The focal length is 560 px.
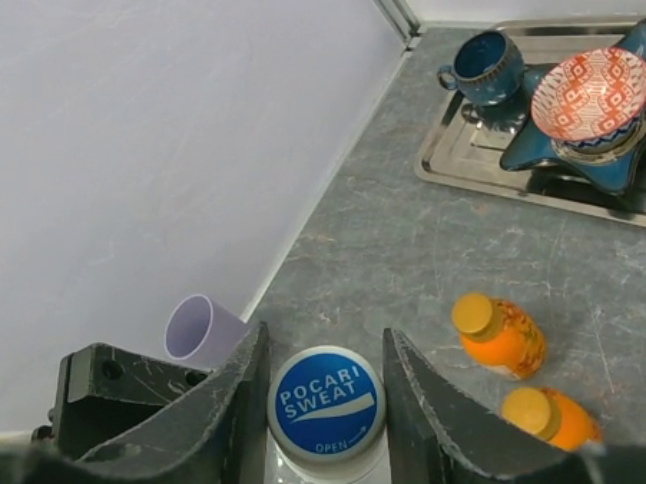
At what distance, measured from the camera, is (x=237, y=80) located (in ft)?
2.609

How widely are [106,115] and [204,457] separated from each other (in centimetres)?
69.8

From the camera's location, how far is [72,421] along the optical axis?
19.4 centimetres

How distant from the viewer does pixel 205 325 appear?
28.75 inches

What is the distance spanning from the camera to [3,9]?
603mm

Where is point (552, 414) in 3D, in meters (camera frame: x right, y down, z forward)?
(0.174, 0.131, 0.413)

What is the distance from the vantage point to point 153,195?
76.5 cm

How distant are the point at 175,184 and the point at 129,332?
22.2 centimetres

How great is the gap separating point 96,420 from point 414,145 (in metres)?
0.659

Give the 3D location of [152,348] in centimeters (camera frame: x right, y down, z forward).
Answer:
(-25.2, 15.8, 82.8)

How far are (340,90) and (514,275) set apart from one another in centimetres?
45.3

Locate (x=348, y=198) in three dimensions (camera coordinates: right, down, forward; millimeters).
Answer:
(38, -63, 823)

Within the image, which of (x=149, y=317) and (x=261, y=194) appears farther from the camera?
(x=261, y=194)

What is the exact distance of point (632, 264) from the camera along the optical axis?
1.766 feet

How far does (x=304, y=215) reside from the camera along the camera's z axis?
2.936ft

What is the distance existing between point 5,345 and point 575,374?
0.659 meters

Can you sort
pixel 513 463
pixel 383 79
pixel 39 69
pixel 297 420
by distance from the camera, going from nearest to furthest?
pixel 513 463 → pixel 297 420 → pixel 39 69 → pixel 383 79

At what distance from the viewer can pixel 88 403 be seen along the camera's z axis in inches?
7.72

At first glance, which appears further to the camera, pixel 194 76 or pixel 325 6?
pixel 325 6

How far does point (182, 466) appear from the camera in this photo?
6.4 cm

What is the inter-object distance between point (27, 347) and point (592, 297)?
66.9 centimetres

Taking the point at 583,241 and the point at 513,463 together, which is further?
the point at 583,241

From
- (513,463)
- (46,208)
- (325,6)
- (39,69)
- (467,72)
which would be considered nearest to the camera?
(513,463)
